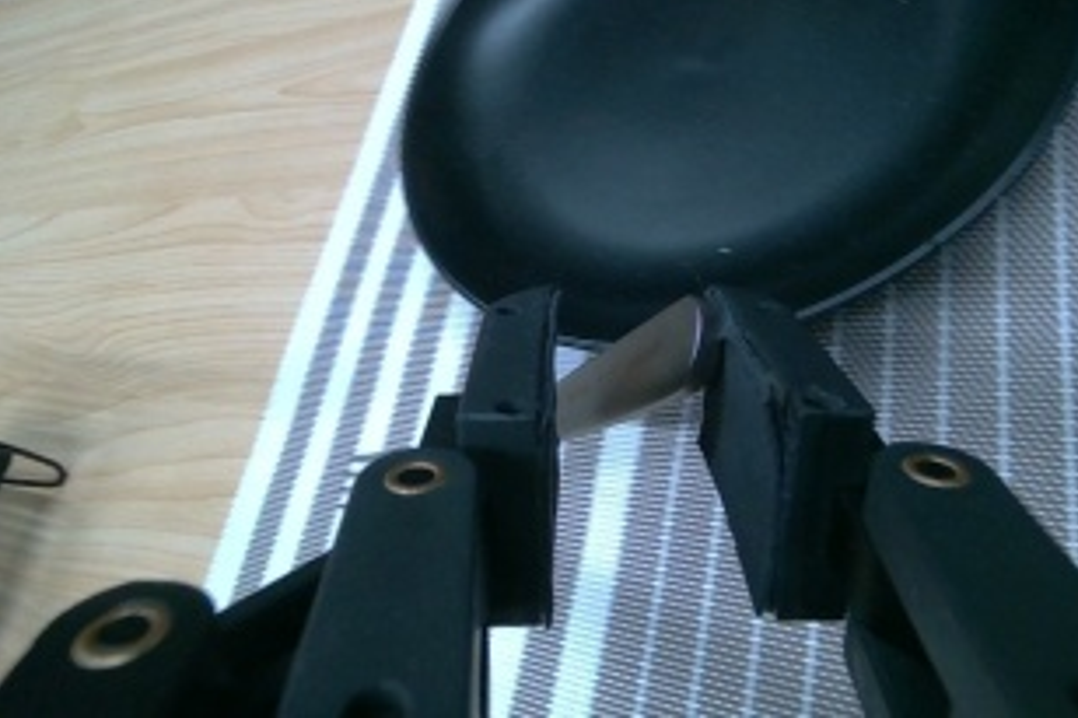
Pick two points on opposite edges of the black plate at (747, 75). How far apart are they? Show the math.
Actual span ~ 20.1 cm
Edge pixels: (407, 108), (1058, 108)
Span in the image = 1058 - 407 = 651 px
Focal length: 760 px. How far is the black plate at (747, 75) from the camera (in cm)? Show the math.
Distance = focal length * actual span / span in the image = 760 * 20.1 / 651 = 23.5 cm
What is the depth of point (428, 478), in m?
0.07
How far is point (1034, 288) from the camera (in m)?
0.18
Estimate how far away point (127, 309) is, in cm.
35.0
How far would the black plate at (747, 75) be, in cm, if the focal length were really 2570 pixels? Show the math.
Distance = focal length * actual span / span in the image = 2570 * 20.1 / 651 = 79.4 cm
